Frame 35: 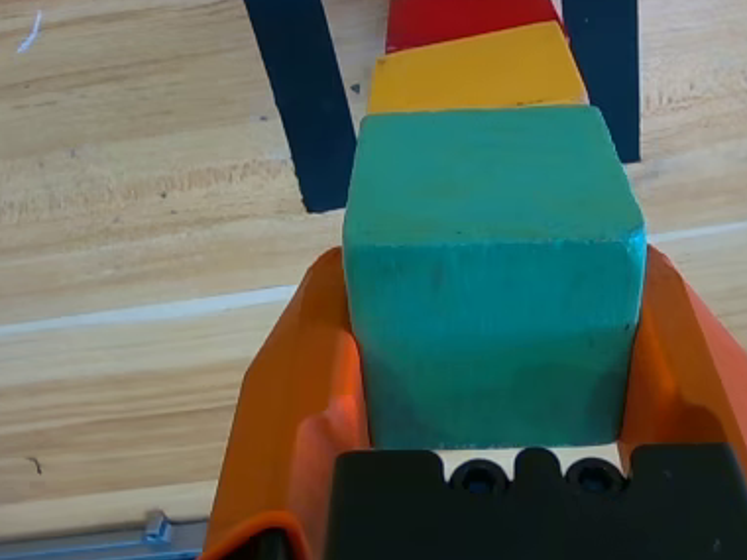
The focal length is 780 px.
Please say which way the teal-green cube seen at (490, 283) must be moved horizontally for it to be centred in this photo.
Left
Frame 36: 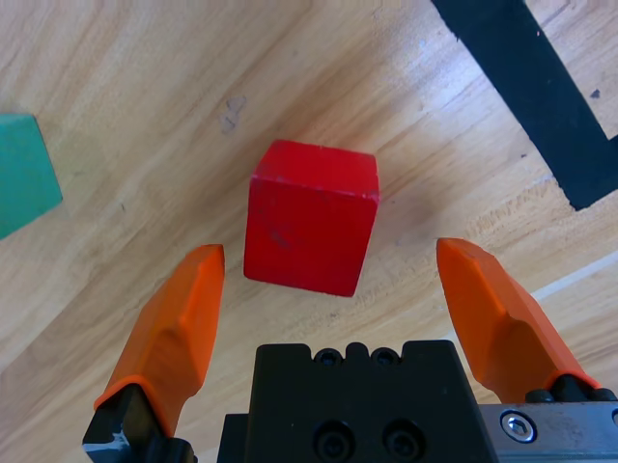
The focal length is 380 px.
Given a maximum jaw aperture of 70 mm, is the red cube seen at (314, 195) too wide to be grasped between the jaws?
Nope
